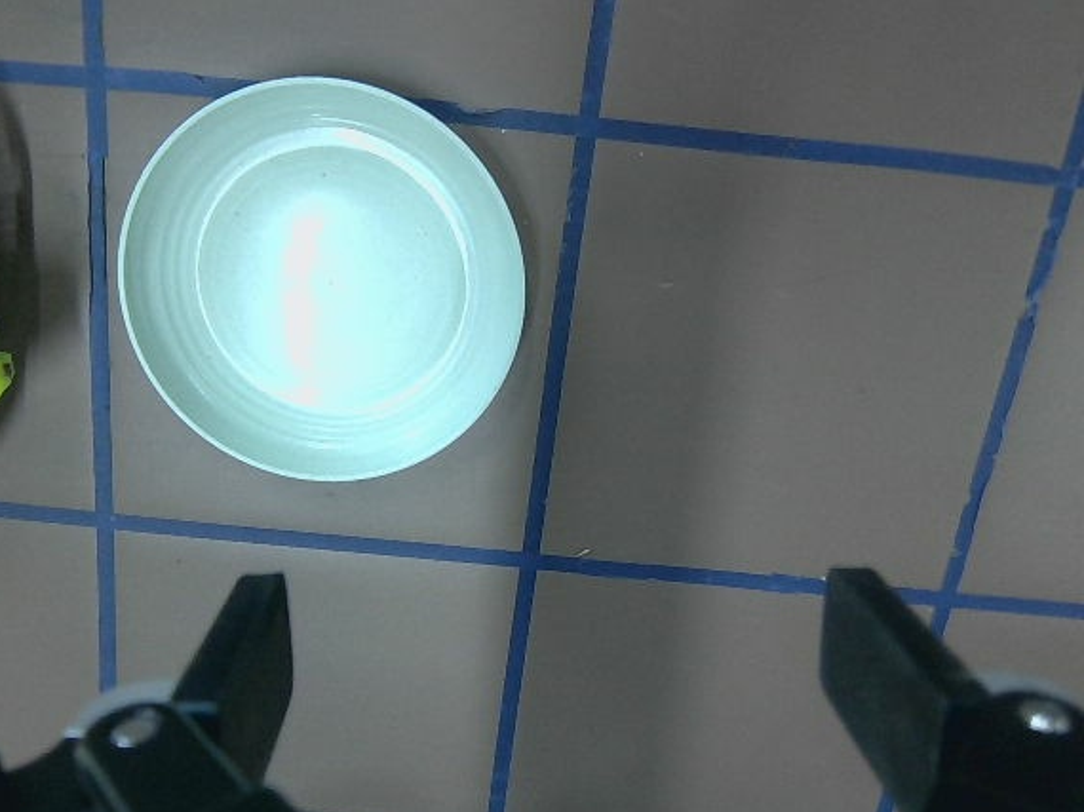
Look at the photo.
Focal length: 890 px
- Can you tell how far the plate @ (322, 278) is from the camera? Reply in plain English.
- The range from the camera to the plate @ (322, 278) is 0.443m.
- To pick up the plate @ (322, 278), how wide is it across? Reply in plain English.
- Measured across, the plate @ (322, 278) comes to 0.194m.
